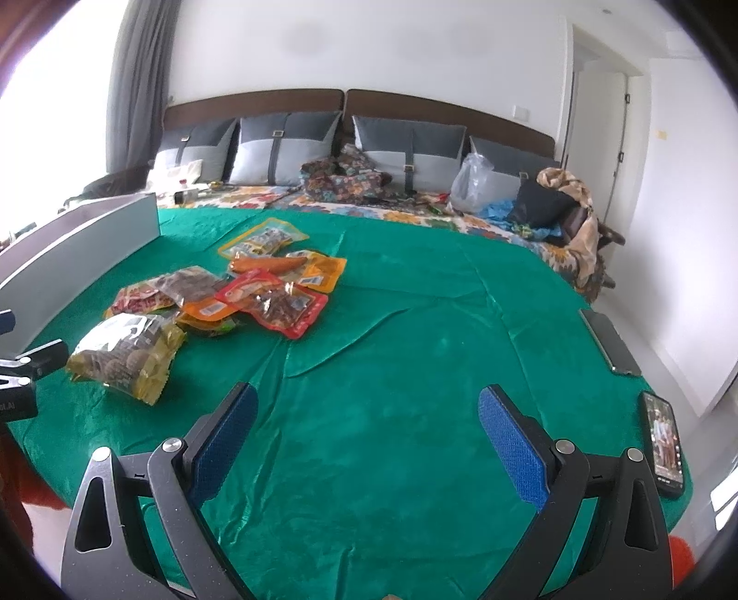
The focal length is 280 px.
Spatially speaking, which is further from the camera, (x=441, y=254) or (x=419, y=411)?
(x=441, y=254)

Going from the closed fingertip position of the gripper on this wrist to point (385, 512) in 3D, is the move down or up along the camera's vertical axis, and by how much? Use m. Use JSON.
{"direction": "down", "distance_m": 0.100}

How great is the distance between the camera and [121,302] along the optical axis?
0.848 ft

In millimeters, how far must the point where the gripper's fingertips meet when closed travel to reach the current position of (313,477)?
98

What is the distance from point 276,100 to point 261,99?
0.322 feet

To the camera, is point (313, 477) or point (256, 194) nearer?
point (313, 477)

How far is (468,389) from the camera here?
0.252 metres

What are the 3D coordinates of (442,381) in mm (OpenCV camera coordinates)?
(72, 73, 259)

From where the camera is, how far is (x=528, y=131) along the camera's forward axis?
1.278m

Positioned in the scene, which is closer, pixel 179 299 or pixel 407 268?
pixel 179 299

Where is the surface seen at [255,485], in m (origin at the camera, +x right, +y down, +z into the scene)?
(-0.075, 0.122, 0.154)

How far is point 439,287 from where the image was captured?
41.6 cm

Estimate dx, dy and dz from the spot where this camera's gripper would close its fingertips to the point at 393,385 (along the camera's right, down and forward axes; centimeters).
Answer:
(2.3, 3.6, 12.0)

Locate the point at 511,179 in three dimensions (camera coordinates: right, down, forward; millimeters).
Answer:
(744, -646, 1227)

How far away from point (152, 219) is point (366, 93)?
135.6cm

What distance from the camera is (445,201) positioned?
1.210m

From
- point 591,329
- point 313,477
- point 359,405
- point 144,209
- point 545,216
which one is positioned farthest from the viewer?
point 545,216

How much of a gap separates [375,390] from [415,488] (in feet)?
0.316

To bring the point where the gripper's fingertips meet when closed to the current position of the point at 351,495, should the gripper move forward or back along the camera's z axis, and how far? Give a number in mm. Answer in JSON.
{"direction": "forward", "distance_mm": 31}

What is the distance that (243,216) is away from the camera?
63.4 centimetres

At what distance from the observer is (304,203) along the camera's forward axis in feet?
3.429

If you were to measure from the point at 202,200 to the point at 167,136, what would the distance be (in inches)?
34.24

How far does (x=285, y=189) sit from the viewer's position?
125.6cm

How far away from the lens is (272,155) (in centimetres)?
125.7

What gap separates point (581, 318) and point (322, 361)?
44.0cm

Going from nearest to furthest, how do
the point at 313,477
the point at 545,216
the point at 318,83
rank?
the point at 313,477
the point at 545,216
the point at 318,83

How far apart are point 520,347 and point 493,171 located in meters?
1.244
